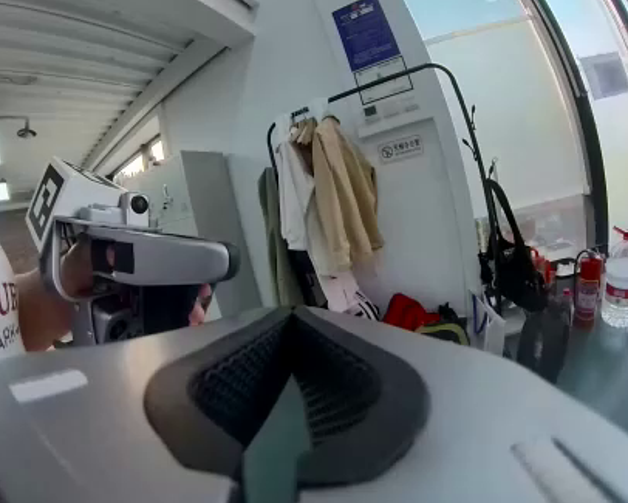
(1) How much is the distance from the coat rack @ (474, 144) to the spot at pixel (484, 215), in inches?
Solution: 29.5
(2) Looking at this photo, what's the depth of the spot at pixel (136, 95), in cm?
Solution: 182.4
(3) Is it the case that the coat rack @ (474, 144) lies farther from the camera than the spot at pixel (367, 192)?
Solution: No
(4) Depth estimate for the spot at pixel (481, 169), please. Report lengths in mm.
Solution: 903
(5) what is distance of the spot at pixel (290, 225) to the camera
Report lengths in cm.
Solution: 105.8
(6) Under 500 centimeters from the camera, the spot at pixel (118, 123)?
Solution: Yes
